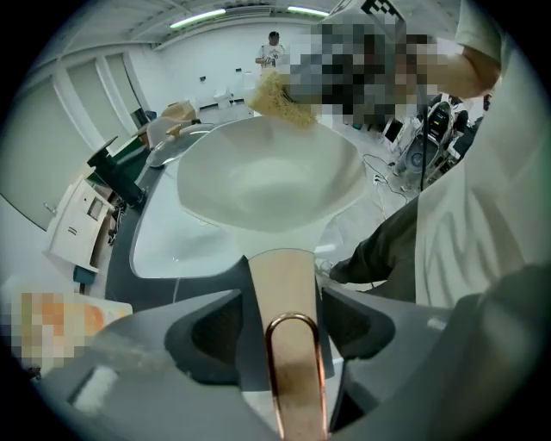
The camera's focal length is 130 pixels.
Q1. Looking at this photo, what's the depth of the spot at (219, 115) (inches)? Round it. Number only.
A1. 103

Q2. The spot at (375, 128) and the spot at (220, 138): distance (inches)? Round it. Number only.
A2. 144

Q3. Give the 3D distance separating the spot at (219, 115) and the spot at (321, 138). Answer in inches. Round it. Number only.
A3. 154

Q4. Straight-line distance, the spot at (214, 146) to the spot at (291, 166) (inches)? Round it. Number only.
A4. 7

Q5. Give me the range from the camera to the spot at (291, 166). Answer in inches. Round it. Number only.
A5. 11

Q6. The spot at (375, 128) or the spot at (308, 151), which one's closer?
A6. spot at (308, 151)

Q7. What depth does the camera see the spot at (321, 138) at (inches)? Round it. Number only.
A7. 10

